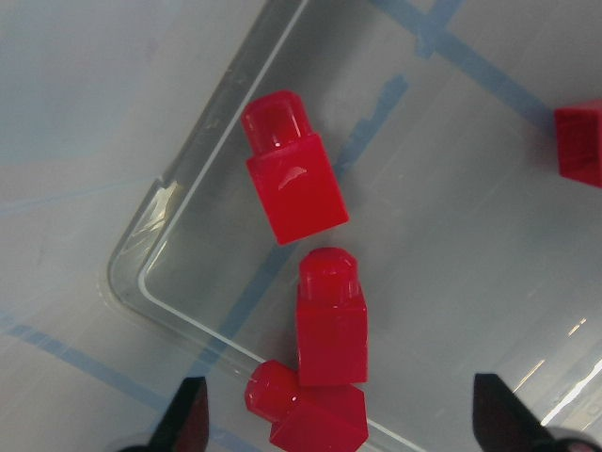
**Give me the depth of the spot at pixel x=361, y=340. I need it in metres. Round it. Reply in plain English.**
Seen from the camera, the spot at pixel x=361, y=340 lies at a depth of 0.19 metres.

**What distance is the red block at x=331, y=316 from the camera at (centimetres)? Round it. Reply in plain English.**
Relative to the camera, the red block at x=331, y=316 sits at a depth of 19 centimetres.

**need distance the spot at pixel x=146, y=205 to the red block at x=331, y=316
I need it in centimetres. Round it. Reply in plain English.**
Going straight from the spot at pixel x=146, y=205 to the red block at x=331, y=316 covers 11 centimetres.

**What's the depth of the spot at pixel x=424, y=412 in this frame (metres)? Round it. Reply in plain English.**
In camera coordinates, the spot at pixel x=424, y=412 has a depth of 0.24 metres.

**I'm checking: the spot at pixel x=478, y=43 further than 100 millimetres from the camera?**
Yes.

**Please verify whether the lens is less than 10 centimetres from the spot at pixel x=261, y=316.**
No.

